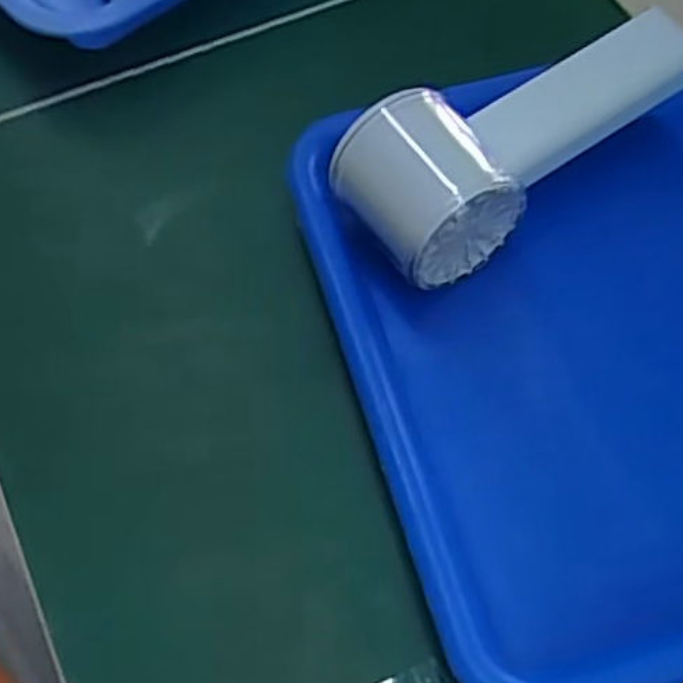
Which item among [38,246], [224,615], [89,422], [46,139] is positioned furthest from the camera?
[46,139]

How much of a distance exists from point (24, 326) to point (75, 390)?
36 millimetres

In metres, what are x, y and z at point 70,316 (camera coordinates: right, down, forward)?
(-0.111, -0.010, 0.367)

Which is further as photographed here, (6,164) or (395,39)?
(395,39)

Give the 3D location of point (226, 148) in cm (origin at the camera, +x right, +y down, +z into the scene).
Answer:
(-5.4, -9.0, 42.0)

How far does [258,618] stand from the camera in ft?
1.019

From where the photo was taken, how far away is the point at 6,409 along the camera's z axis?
34.4cm

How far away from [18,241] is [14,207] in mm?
21

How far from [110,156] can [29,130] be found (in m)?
0.044

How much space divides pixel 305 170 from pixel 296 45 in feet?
0.412

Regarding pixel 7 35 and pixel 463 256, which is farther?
pixel 7 35

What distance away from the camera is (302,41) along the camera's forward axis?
464 mm

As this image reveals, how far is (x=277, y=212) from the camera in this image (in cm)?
39.8

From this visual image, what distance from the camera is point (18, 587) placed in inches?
18.92

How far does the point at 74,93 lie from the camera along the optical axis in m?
0.432

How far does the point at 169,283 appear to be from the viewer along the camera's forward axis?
1.241 feet

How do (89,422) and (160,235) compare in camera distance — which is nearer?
(89,422)

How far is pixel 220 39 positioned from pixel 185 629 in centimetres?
28.6

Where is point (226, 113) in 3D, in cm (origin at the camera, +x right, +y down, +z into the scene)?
(-5.6, -11.0, 43.6)

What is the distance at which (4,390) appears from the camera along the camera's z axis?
347mm

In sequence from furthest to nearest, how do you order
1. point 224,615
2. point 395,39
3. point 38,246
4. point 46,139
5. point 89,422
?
1. point 395,39
2. point 46,139
3. point 38,246
4. point 89,422
5. point 224,615

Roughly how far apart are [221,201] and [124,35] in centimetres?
10.0

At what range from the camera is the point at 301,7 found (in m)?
0.458
